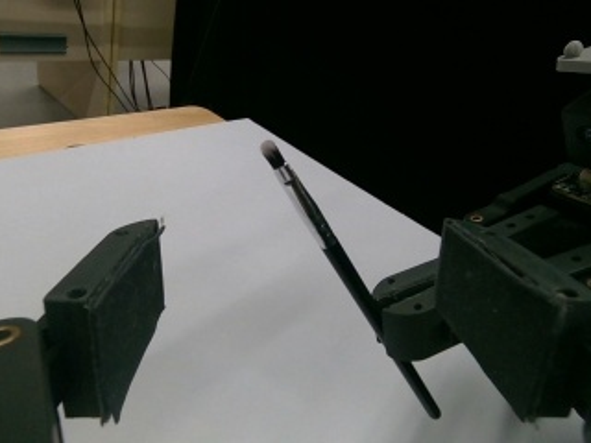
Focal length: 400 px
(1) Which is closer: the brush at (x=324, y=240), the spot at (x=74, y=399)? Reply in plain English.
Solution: Of the brush at (x=324, y=240) and the spot at (x=74, y=399), nearest the camera position is the spot at (x=74, y=399).
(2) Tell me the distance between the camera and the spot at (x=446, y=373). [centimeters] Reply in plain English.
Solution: Looking through the camera, the spot at (x=446, y=373) is about 31.5 cm away.
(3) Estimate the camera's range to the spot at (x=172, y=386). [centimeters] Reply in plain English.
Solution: The range from the camera to the spot at (x=172, y=386) is 23.5 cm.
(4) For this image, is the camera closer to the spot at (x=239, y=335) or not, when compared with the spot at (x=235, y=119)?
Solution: yes
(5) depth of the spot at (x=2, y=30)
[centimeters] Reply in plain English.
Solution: From the viewpoint of this photo, the spot at (x=2, y=30) is 115.2 cm away.
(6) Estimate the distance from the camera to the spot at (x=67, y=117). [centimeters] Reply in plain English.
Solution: The z-distance from the camera to the spot at (x=67, y=117) is 165.9 cm.
